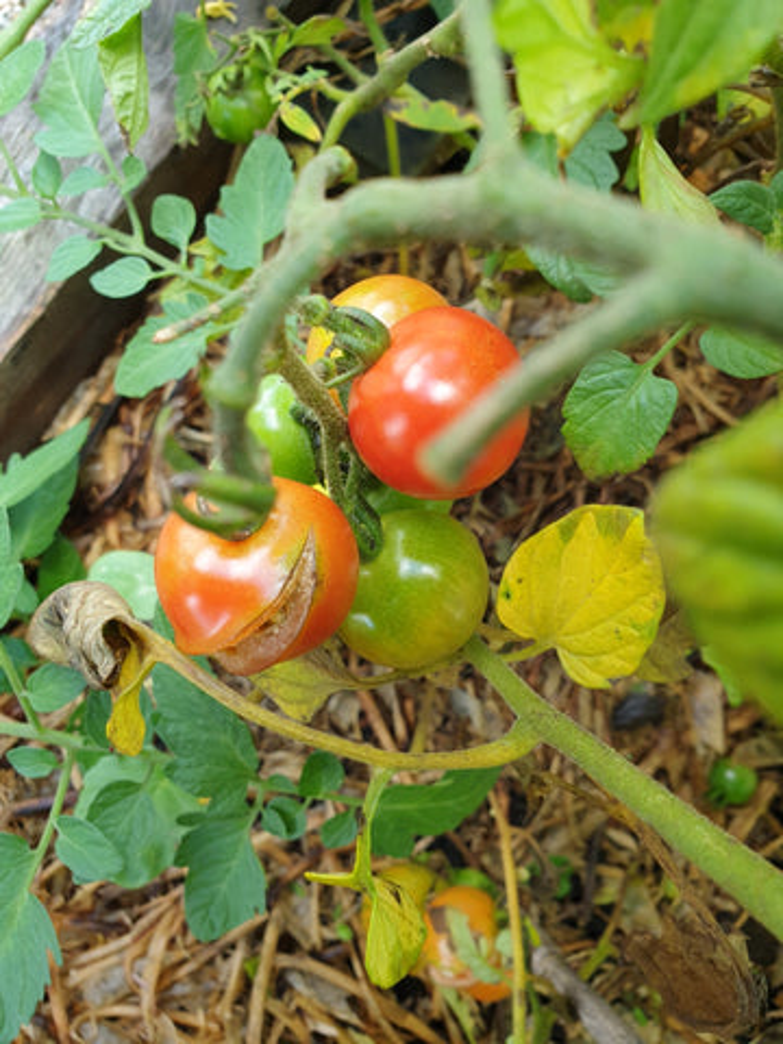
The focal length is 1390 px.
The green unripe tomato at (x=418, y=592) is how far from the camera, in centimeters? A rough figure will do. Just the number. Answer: 33
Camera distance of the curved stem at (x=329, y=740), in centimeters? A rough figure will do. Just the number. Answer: 31
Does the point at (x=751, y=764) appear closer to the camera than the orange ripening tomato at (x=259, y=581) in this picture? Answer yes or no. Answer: no
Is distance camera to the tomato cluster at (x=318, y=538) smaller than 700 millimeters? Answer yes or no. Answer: yes
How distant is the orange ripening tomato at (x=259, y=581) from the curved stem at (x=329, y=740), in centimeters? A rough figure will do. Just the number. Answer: 5
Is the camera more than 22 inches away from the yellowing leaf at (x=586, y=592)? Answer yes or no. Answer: no
